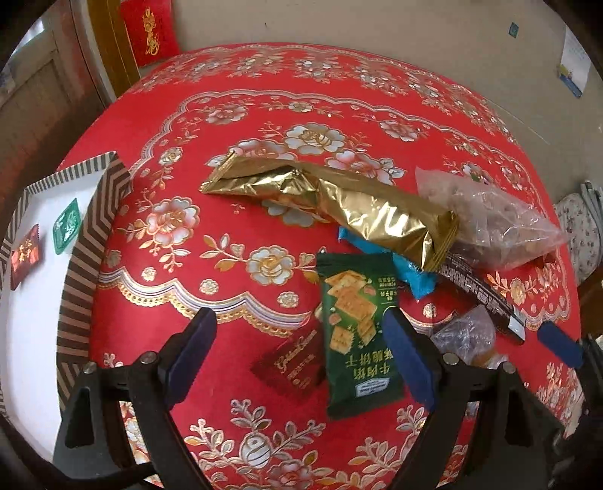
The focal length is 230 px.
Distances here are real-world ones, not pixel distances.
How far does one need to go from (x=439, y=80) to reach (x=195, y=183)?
56.4 centimetres

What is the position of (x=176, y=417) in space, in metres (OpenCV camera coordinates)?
(-0.076, 0.105, 0.101)

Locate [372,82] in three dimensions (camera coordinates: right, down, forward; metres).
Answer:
(0.118, -0.265, 0.287)

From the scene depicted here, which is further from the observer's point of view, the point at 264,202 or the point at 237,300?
the point at 264,202

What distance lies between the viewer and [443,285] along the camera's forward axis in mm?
149

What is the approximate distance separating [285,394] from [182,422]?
0.229 feet

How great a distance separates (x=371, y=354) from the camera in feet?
0.368

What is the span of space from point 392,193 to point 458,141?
243mm

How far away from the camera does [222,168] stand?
17.6 cm

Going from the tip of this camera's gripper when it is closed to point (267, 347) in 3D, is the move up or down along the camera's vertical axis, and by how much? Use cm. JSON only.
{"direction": "down", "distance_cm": 2.3}

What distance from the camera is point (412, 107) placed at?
259 mm

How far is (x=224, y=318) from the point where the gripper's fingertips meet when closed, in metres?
0.046

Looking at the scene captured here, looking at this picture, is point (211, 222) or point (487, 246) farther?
point (211, 222)

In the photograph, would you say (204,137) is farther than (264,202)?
Yes

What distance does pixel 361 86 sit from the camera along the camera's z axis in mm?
274

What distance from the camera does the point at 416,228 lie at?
99 mm

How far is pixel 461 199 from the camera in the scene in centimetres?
10.7

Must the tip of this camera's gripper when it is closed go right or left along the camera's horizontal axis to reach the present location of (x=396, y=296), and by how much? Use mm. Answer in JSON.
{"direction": "right", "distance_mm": 58}

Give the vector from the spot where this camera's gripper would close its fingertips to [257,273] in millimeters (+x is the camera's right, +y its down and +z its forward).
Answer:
(-26, -19, 16)

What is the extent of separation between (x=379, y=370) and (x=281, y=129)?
22.2cm

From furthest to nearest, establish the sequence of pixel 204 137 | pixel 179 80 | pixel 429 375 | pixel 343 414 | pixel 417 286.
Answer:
pixel 179 80 → pixel 204 137 → pixel 417 286 → pixel 343 414 → pixel 429 375

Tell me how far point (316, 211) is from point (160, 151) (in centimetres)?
18.0

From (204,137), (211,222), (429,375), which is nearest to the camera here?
(429,375)

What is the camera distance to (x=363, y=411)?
10.2cm

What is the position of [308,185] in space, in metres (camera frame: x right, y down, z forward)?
(0.006, -0.038, 0.133)

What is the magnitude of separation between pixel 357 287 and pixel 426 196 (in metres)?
0.066

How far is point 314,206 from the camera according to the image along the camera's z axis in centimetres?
14.1
